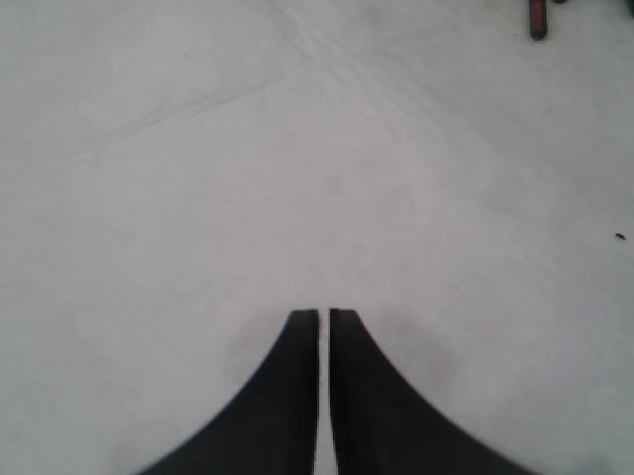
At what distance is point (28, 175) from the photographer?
26.3 cm

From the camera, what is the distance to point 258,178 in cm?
24.2

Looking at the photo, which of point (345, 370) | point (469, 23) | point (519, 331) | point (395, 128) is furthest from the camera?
point (469, 23)

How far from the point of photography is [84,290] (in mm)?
217

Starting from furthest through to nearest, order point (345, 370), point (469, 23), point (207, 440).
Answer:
point (469, 23), point (345, 370), point (207, 440)

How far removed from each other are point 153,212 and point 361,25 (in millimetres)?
174

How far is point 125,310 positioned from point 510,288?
0.156m

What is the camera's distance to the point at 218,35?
31.6 centimetres

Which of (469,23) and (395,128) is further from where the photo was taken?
(469,23)

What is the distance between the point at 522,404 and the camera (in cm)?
16.9

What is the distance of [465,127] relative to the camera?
244 millimetres

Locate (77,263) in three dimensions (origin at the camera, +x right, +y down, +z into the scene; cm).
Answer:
(-10.9, 1.2, 22.6)

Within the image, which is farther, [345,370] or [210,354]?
[210,354]

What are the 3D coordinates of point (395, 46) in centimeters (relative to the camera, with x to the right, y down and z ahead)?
(4.6, -11.3, 28.7)

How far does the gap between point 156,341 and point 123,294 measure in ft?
0.095

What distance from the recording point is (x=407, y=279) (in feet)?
0.657

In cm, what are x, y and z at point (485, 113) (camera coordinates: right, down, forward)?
(8.5, -6.3, 24.8)

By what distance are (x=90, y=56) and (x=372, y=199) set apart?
222 millimetres

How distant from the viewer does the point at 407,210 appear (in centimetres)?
21.9

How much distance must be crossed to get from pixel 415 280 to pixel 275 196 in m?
0.078

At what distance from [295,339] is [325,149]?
0.161m

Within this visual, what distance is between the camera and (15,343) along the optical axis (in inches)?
8.12
